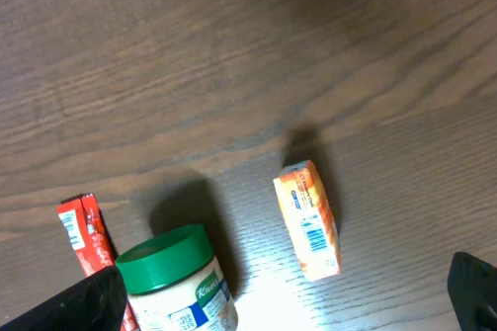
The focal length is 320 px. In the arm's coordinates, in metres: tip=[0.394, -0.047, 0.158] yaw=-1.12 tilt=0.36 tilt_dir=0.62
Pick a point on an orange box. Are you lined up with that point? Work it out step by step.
Orange box: pixel (302, 198)
Going straight down, the gripper lands at: (290, 211)
Gap right in the image ≈ 0.008 m
Gap up in the image ≈ 0.009 m
Image right, in the arm's axes = (cos(yaw), sin(yaw)) = (cos(-1.12), sin(-1.12)) = (0.436, -0.900)
Image up, in the arm's axes = (-sin(yaw), cos(yaw)) = (0.900, 0.436)
Move = gap right × image right + gap up × image up = 0.008 × (0.436, -0.900) + 0.009 × (0.900, 0.436) = (0.012, -0.003) m
Goal = tip + move = (0.394, -0.047) + (0.012, -0.003) = (0.406, -0.050) m
Distance to move = √(0.012² + (-0.003)²) = 0.012 m
Lined up (within 0.02 m)? 0.012 < 0.02, so yes
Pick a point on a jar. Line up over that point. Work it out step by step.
Jar: pixel (179, 295)
Going straight down, the gripper lands at: (290, 211)
Gap right in the image ≈ -0.071 m
Gap up in the image ≈ -0.055 m
Image right, in the arm's axes = (cos(yaw), sin(yaw)) = (cos(-1.12), sin(-1.12)) = (0.436, -0.900)
Image up, in the arm's axes = (-sin(yaw), cos(yaw)) = (0.900, 0.436)
Move = gap right × image right + gap up × image up = -0.071 × (0.436, -0.900) + (-0.055) × (0.900, 0.436) = (-0.080, 0.040) m
Goal = tip + move = (0.394, -0.047) + (-0.080, 0.040) = (0.314, -0.007) m
Distance to move = √((-0.080)² + 0.040²) = 0.089 m
Lined up already (within 0.02 m)? 0.089 ≥ 0.02, so no
